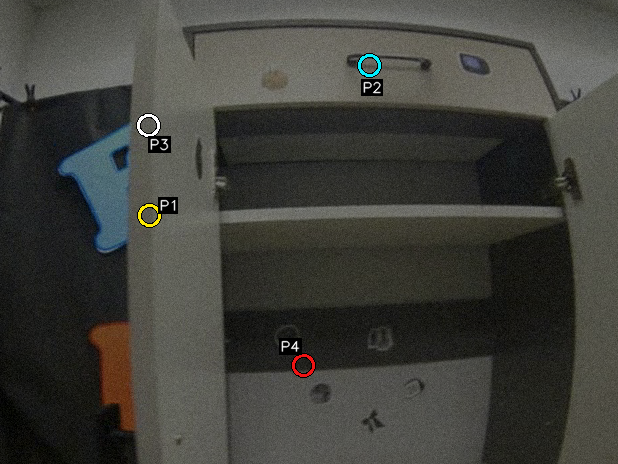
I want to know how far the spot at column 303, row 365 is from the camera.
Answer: Judging by eye, the spot at column 303, row 365 is 0.644 m from the camera.
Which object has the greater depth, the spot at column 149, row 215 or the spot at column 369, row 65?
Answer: Comparing the spot at column 149, row 215 with the spot at column 369, row 65, the object at greater depth is the spot at column 369, row 65.
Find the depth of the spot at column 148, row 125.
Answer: Looking through the camera, the spot at column 148, row 125 is about 0.205 m away.
